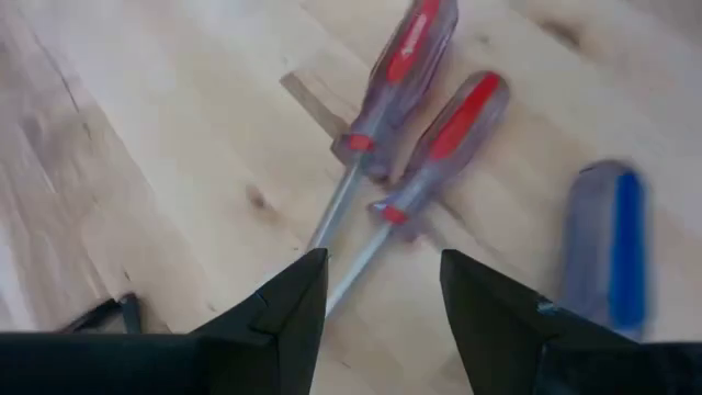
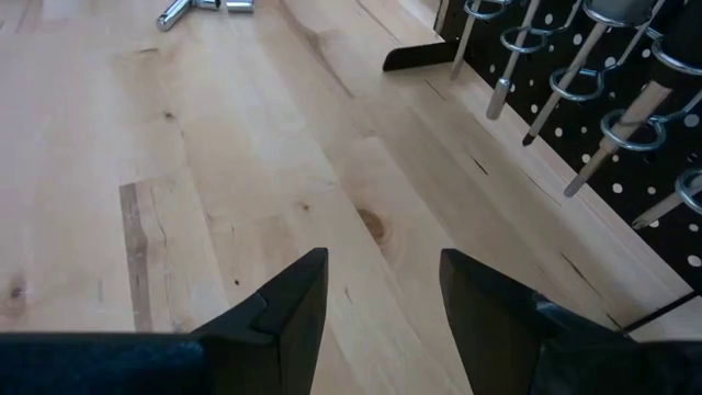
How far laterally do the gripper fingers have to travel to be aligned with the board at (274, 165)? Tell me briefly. Something like 6.4 centimetres to the left.
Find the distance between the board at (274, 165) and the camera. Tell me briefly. It's roughly 24.1 centimetres from the lens.
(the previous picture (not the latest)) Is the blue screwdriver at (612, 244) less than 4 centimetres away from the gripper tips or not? no
